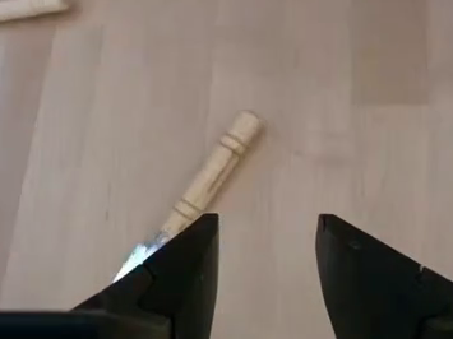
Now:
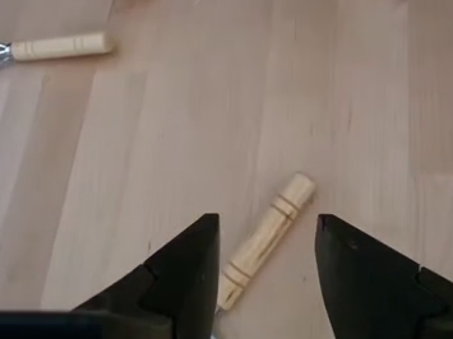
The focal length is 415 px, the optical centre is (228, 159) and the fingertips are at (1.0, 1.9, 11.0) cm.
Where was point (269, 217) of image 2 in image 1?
[217, 153]
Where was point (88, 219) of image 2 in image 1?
[52, 173]
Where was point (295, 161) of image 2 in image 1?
[244, 102]
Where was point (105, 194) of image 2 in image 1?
[67, 147]
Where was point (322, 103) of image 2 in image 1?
[269, 46]
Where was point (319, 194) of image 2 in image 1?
[267, 130]
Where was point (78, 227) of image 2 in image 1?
[42, 181]
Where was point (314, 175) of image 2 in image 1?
[261, 112]
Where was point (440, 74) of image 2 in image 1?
[380, 11]
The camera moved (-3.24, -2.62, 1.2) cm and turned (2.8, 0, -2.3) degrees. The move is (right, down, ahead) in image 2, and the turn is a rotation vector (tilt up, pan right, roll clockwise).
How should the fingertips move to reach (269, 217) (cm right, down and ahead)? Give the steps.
Match in image 1: (217, 153)
Lens distortion: small
With the camera's turn undone = (217, 153) rotated by (-2.8, 0, 2.3) degrees = (217, 173)
Disparity in x = 217 - 269 = -52 px
Pixels from centre = 217 - 228 = -11 px
Depth = (focal length · move right - pixels from centre · move ahead) / disparity = (415 · (-3.24) - (-11) · 1.2) / (-52) = (-1344.6 - (-13.2)) / (-52) = -1331.4 / (-52) = 25.6 cm
Right of the camera = (x - centre x) · depth / focal length = (269 - 228) · 25.6 / 415 = 2.5 cm
Down from the camera = (y - centre y) · depth / focal length = (217 - 159) · 25.6 / 415 = 3.6 cm
From the fingertips = (right, down, depth) - fingertips = (2.5, 3.6, 25.6) - (1.0, 1.9, 11.0) = (1.5, 1.7, 14.6) cm
Is that point where the fingertips would close? no
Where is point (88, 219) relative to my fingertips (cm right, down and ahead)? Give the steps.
Match in image 1: (52, 173)
Lens distortion: small
With the camera's turn undone = (52, 173) rotated by (-2.8, 0, 2.3) degrees = (51, 186)
Disparity in x = 51 - 88 = -37 px
Pixels from centre = 51 - 228 = -177 px
Depth = (focal length · move right - pixels from centre · move ahead) / disparity = (415 · (-3.24) - (-177) · 1.2) / (-37) = (-1344.6 - (-212.4)) / (-37) = -1132.2 / (-37) = 30.6 cm
Right of the camera = (x - centre x) · depth / focal length = (88 - 228) · 30.6 / 415 = -10.3 cm
Down from the camera = (y - centre y) · depth / focal length = (219 - 159) · 30.6 / 415 = 4.4 cm
From the fingertips = (right, down, depth) - fingertips = (-10.3, 4.4, 30.6) - (1.0, 1.9, 11.0) = (-11.3, 2.5, 19.6) cm
Is that point where the fingertips would close? no
